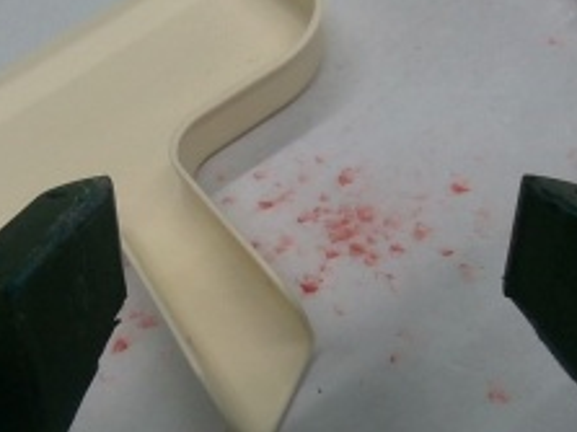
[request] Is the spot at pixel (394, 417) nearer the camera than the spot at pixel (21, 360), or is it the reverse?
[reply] spot at pixel (21, 360)
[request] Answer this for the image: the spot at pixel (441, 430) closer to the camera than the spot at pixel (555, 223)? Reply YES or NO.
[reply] NO.
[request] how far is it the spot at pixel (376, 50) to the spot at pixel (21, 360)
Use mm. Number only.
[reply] 158
